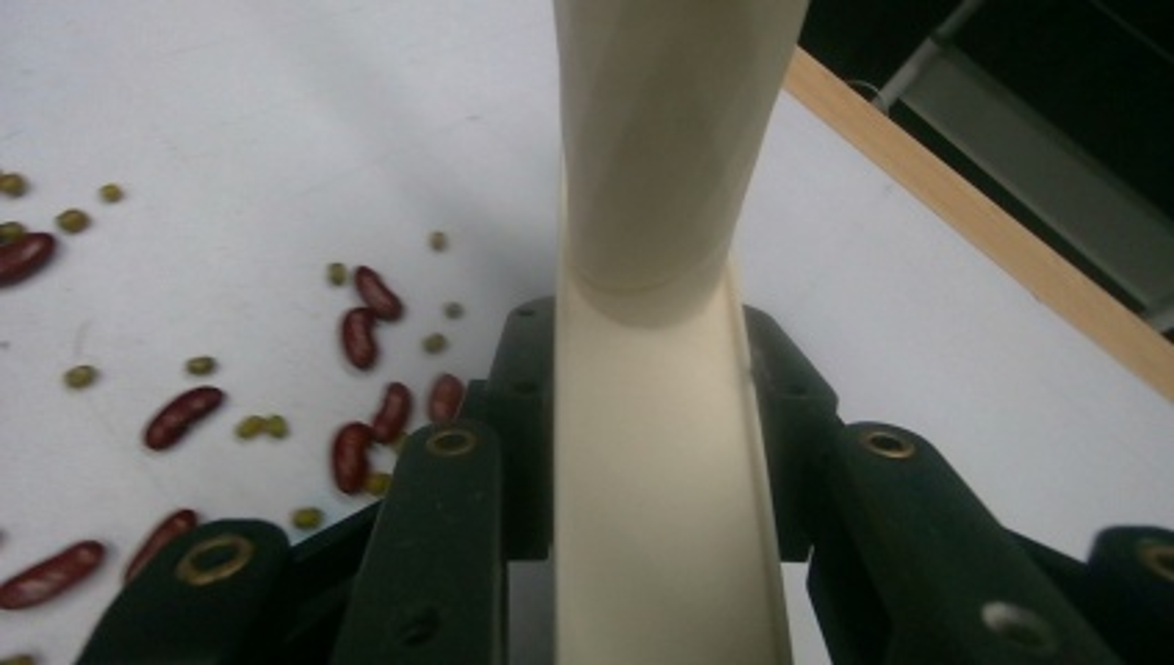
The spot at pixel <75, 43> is 0.0cm above the table.
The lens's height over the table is 13.2cm.
